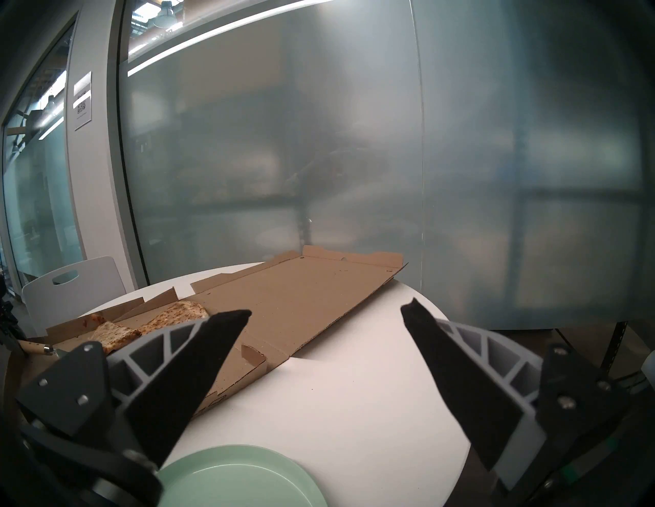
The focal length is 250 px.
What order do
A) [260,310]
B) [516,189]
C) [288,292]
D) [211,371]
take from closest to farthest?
[211,371] < [260,310] < [288,292] < [516,189]

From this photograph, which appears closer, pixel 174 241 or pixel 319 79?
pixel 319 79

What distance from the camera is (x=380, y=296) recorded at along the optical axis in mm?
572

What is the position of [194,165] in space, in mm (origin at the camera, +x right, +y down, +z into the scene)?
(-547, -348, 1000)

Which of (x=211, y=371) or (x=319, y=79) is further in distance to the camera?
(x=319, y=79)

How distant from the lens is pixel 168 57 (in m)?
0.90

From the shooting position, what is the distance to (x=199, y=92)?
905 millimetres

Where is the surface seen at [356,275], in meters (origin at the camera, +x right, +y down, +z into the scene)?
(0.088, 0.075, 0.673)

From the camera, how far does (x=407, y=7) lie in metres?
0.65

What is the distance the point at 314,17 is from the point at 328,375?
1039mm

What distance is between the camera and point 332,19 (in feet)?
2.35

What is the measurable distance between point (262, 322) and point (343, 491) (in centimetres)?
34.8

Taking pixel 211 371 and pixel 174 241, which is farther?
pixel 174 241

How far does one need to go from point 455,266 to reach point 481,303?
0.576 ft

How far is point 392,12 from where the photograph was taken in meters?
0.67

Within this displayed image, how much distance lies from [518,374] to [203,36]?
1299 mm

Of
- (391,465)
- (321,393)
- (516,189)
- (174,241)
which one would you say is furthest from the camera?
(174,241)

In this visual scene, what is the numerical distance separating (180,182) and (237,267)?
0.52m

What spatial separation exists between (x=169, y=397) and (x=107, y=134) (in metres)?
1.49

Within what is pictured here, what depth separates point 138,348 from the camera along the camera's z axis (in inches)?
2.60

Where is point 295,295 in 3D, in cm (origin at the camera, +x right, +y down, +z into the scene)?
(-7.0, 11.5, 60.0)

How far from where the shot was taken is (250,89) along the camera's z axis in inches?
33.56

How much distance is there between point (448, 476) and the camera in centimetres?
18.8
